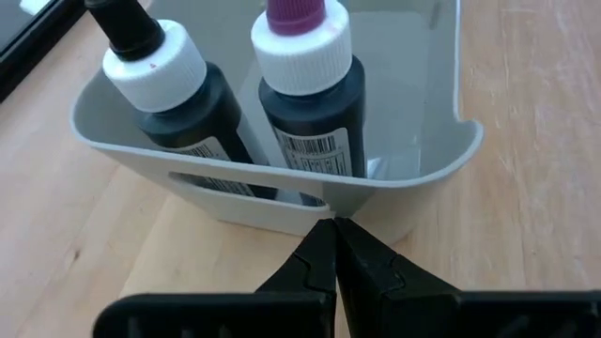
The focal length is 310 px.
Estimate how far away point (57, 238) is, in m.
0.182
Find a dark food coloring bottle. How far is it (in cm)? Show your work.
Location: (172, 84)
Edge pixels: (136, 107), (209, 62)
Span in the image = √((209 − 136)² + (107 − 62)²) = 86 px
Actual span ≈ 2.7 cm
Distance from the camera = focal length × actual span / span in the image = 310 × 2.7 / 86 = 9.7 cm
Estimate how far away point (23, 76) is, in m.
0.279
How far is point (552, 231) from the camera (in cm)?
13.6
